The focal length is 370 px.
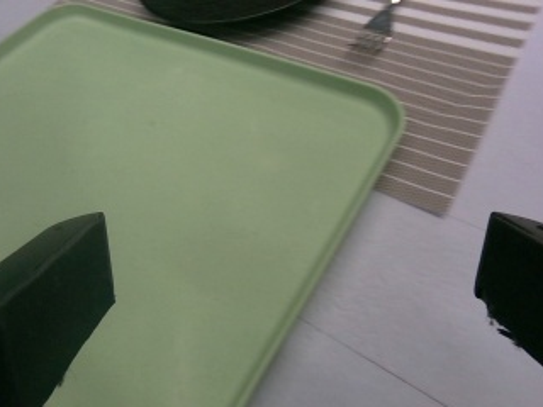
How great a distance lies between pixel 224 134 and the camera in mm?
257

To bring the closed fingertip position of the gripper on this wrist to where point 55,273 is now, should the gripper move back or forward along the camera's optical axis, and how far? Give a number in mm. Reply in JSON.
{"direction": "back", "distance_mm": 46}

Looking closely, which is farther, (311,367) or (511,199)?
(511,199)

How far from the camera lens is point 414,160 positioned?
0.23 metres

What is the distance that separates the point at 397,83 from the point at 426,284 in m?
0.15

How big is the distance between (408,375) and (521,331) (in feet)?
0.33

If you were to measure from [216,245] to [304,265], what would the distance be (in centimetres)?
5.2

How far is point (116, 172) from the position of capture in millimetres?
251

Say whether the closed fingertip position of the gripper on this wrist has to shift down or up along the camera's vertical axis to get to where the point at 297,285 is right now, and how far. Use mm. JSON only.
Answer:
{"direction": "down", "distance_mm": 37}

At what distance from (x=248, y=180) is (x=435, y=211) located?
111 millimetres

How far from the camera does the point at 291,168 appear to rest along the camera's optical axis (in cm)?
23.5

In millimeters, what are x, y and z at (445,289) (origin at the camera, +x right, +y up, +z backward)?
(87, -43, -187)

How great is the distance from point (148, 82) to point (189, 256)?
16.7cm

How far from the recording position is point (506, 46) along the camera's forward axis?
0.906ft

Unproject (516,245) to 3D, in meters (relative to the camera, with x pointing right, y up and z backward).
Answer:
(0.053, -0.009, -0.081)

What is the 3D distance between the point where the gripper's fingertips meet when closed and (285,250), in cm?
9.5

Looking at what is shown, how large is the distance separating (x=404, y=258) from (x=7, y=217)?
0.831ft

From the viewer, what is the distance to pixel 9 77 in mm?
331

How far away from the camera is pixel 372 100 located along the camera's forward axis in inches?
9.90

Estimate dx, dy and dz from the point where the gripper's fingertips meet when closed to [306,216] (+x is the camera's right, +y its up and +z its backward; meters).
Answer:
(0.015, -0.001, -0.102)

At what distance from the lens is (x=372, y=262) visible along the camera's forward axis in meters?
0.20

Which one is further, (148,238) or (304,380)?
(148,238)

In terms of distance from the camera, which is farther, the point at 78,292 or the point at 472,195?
the point at 472,195

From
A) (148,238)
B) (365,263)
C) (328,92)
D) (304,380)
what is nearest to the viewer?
(304,380)

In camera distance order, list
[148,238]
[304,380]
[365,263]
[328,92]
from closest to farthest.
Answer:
[304,380] → [365,263] → [148,238] → [328,92]

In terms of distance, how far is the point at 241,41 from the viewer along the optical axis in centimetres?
31.5

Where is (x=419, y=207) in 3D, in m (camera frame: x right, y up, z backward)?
(0.085, -0.002, -0.213)
